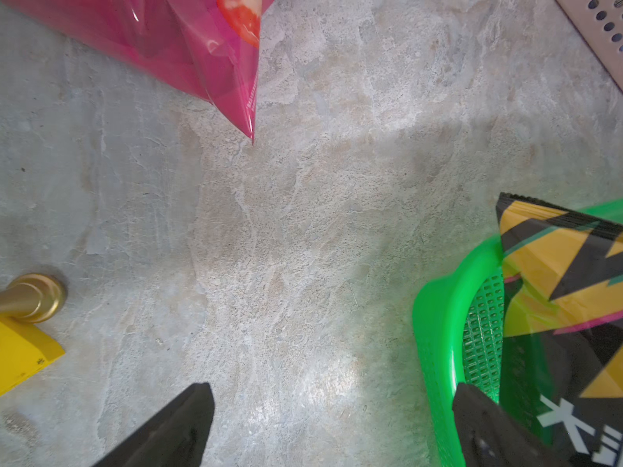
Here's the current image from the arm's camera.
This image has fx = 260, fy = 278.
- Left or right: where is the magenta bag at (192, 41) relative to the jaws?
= left
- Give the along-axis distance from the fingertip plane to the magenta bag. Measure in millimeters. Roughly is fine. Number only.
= 96
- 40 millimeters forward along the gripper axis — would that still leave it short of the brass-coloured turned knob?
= yes
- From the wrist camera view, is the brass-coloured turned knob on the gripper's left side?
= yes
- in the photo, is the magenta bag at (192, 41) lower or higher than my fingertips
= higher
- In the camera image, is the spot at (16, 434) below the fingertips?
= yes
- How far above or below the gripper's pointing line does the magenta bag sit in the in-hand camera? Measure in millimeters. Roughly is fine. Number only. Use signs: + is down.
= -113
